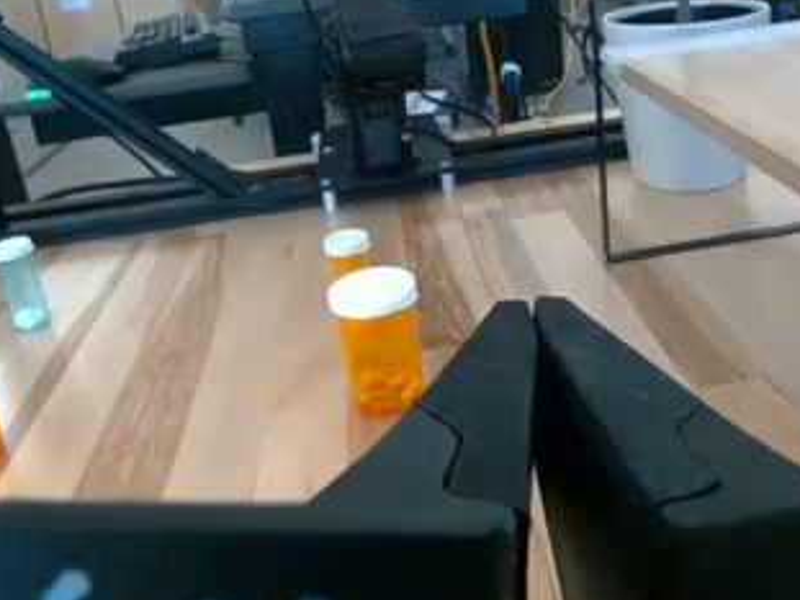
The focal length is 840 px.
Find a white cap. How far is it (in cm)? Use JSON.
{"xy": [376, 292], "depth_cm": 42.4}
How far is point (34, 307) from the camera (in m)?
0.581
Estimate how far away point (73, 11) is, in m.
4.825
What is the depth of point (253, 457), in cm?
41.3
